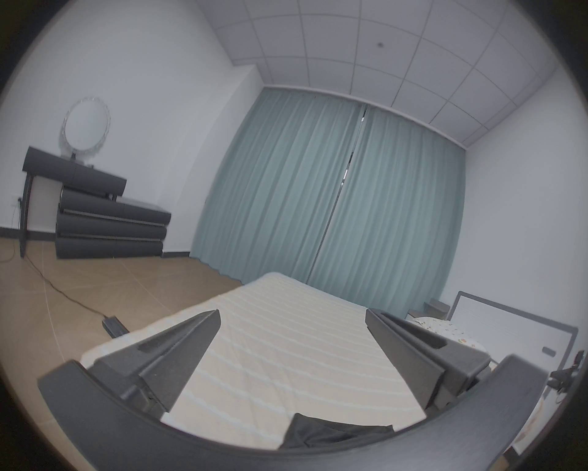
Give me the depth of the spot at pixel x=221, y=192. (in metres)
About 1.978 metres.
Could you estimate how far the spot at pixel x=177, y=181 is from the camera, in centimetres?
About 159.9 centimetres.
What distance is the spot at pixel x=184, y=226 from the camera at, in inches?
About 70.9 inches.
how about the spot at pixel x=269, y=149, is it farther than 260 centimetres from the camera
Nope.
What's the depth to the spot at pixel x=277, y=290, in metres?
About 1.059 metres.
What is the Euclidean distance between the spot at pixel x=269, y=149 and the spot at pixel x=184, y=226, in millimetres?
About 1477 millimetres.
